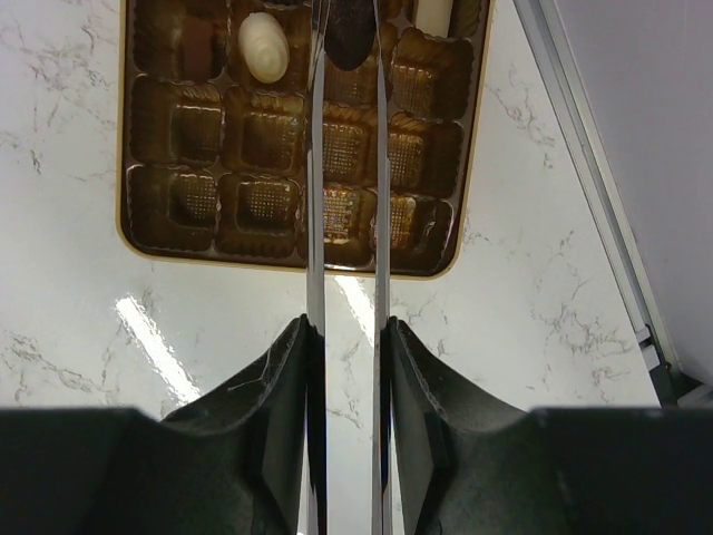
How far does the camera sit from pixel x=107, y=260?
10.5 inches.
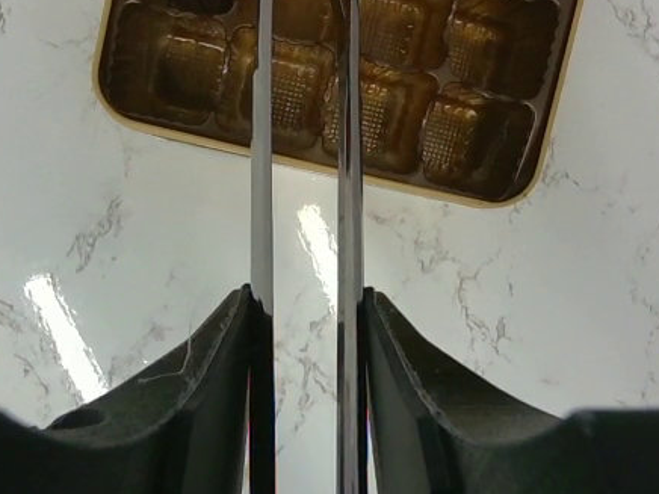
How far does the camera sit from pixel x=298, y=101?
10.6 inches.
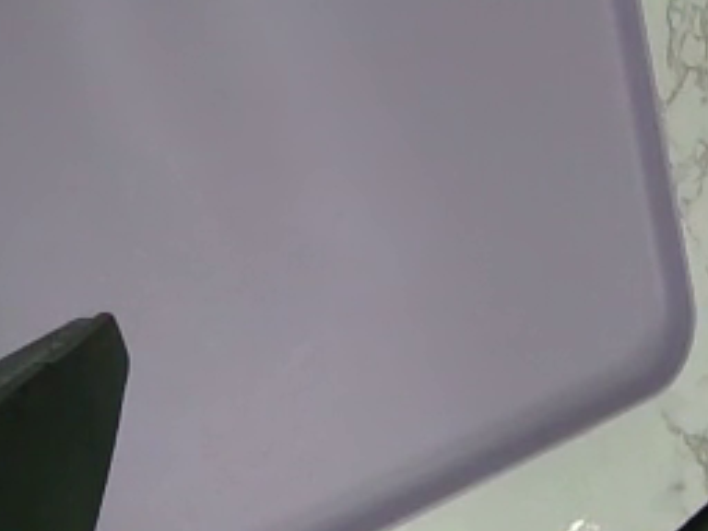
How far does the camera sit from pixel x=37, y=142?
12.9 inches.
